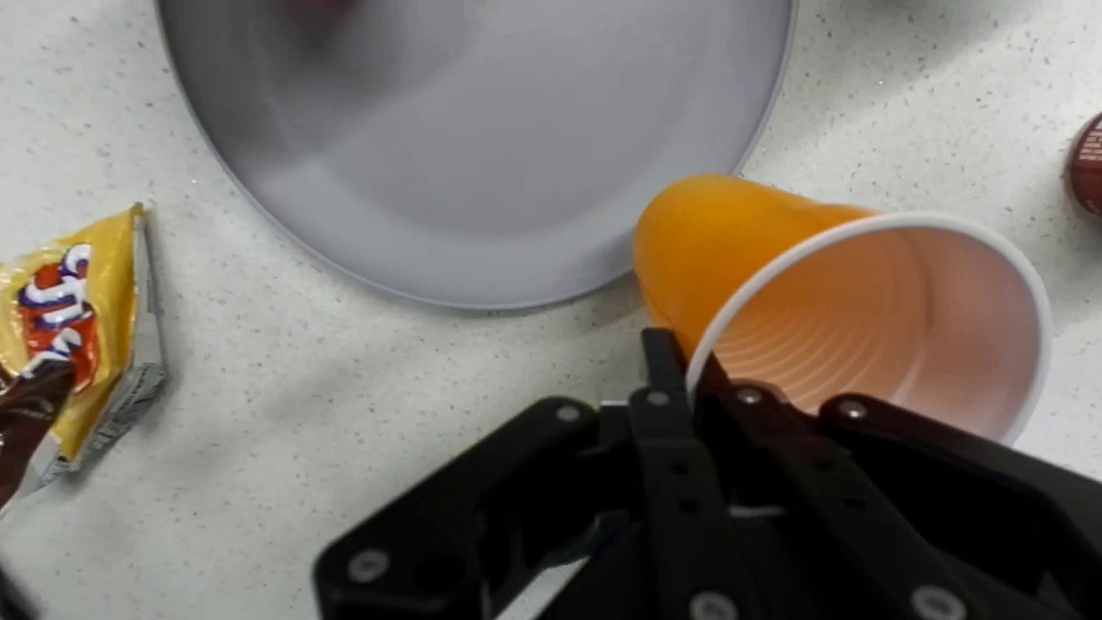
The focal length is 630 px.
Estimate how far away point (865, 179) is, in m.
0.300
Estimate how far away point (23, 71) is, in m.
0.278
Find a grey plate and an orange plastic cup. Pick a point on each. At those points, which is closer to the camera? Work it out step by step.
Grey plate: pixel (453, 136), depth ≈ 28.6 cm
Orange plastic cup: pixel (839, 298), depth ≈ 19.9 cm
Depths: 19.9 < 28.6
Answer: orange plastic cup
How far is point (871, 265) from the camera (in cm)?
18.4
